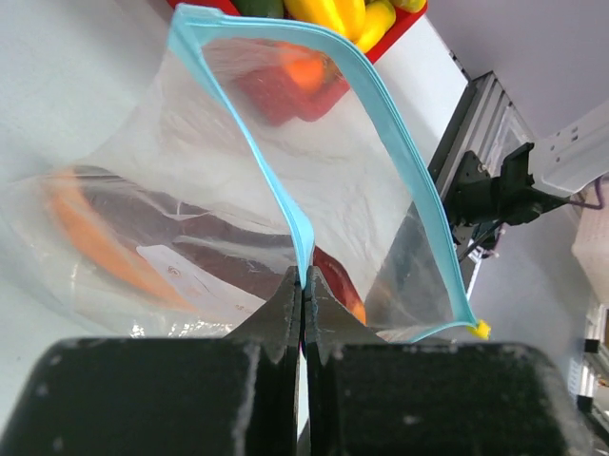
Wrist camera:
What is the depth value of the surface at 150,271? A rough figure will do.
It's 12 inches away.
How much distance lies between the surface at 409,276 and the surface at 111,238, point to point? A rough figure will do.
It's about 14 inches.
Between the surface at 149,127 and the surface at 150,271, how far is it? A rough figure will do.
Just about 5 inches.
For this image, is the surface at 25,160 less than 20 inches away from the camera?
yes
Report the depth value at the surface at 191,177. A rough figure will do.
13 inches, roughly.
